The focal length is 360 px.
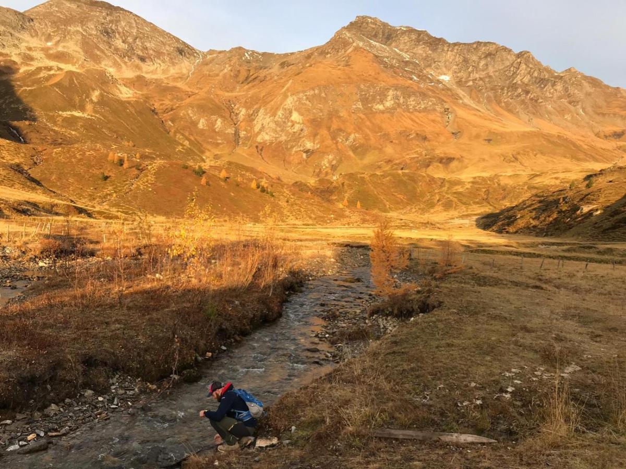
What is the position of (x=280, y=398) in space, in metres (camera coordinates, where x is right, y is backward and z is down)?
(-1.07, -11.97, 5.40)

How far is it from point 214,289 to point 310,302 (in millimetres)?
8549

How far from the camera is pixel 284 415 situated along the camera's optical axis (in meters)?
10.3

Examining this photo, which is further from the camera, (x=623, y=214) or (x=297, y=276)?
(x=623, y=214)

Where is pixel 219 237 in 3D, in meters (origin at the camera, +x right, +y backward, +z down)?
(-10.59, -41.25, 0.38)

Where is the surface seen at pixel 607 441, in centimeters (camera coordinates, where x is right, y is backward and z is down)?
(587, -727, 412)

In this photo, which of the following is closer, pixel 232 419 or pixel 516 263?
pixel 232 419

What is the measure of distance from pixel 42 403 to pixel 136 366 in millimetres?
3135

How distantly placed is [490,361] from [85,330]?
1561cm

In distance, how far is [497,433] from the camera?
8.41 metres

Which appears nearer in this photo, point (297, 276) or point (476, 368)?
point (476, 368)

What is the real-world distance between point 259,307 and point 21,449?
548 inches

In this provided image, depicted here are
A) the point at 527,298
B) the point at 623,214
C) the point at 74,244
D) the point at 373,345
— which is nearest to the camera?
the point at 373,345

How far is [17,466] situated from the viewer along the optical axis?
8.87 m

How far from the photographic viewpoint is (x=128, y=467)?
9336 mm

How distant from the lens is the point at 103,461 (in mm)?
9461

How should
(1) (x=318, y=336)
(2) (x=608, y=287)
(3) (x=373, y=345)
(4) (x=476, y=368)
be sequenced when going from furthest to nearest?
(2) (x=608, y=287) → (1) (x=318, y=336) → (3) (x=373, y=345) → (4) (x=476, y=368)

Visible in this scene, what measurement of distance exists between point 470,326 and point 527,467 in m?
11.4

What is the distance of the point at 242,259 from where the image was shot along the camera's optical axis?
2797 centimetres

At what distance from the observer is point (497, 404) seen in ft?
31.8

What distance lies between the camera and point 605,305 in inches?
918

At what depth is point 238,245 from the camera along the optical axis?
35688 millimetres

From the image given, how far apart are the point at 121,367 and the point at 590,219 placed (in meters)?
93.7
